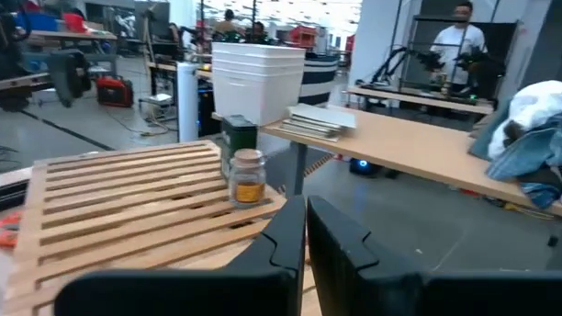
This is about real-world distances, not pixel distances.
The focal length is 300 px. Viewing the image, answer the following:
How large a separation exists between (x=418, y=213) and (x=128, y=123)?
11.276ft

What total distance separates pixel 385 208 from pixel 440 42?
1.811 meters

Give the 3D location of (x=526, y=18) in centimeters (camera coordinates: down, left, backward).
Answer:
(-151.3, -267.2, -322.0)

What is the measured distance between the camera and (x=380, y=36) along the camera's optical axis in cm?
331.0

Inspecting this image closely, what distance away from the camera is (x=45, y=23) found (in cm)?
364.6

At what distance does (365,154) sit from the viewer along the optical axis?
1111 mm

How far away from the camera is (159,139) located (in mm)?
3298

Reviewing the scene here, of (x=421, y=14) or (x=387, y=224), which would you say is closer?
(x=387, y=224)

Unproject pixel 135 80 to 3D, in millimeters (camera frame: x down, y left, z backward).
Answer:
(-1140, 2138, -4350)

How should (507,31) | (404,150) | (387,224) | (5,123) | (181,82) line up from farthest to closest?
(5,123), (507,31), (181,82), (404,150), (387,224)

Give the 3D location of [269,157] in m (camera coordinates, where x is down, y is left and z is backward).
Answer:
(-0.006, 0.120, -3.122)

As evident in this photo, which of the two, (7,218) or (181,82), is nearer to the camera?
(7,218)

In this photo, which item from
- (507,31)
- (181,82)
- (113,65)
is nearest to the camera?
(181,82)

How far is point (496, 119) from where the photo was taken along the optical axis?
115.2 cm

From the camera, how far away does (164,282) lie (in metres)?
0.035

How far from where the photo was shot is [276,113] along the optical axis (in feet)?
4.443

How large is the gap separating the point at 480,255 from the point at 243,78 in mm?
1847

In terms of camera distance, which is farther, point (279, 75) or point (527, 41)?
point (527, 41)

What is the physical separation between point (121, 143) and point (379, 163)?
2.880 metres

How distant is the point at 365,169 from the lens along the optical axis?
9.721ft

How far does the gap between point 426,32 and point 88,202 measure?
3464 mm

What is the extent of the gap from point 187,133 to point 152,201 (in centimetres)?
227.6

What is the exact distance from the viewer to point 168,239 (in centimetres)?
27.8
